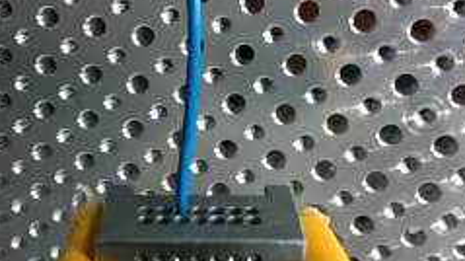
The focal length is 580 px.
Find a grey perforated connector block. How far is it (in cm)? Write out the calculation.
Location: (224, 246)
Edges: (98, 235), (302, 235)
Apparent size = 302 - 98 = 204 px
Actual size ≈ 4.0 cm
Distance = focal length × actual size / apparent size = 580 × 4.0 / 204 = 11.4 cm
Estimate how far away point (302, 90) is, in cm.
22.4
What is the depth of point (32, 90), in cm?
24.9
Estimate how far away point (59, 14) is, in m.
0.234
